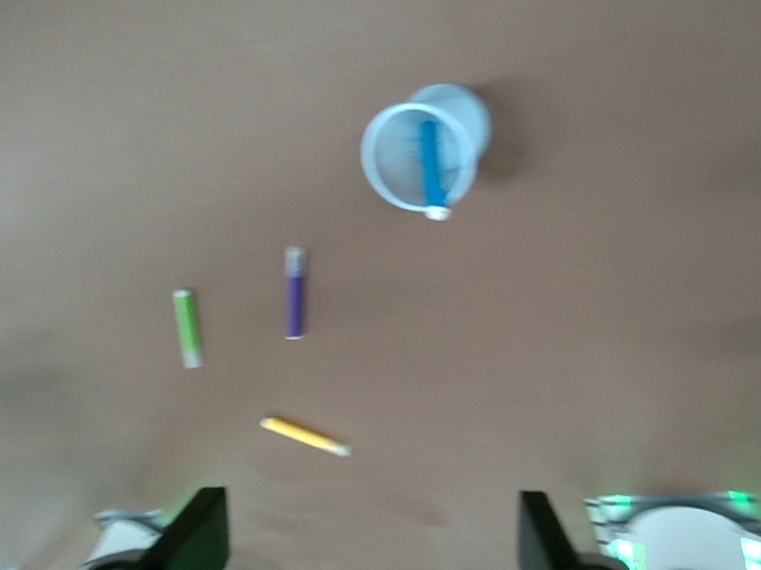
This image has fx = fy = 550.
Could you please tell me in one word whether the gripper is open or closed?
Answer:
Open
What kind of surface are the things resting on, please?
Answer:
A plain, flat brownish-grey surface
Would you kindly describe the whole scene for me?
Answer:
A pale blue cup with a blue marker-like stick in it is near the top of the view. Three more marker-like sticks, one green, one purple and one yellow, lie separately on a plain brownish-grey surface. Two dark gripper fingers show at the bottom edge, and the picture is slightly blurry.
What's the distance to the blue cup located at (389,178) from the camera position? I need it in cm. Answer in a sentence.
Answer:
The depth is 48.1 centimeters.
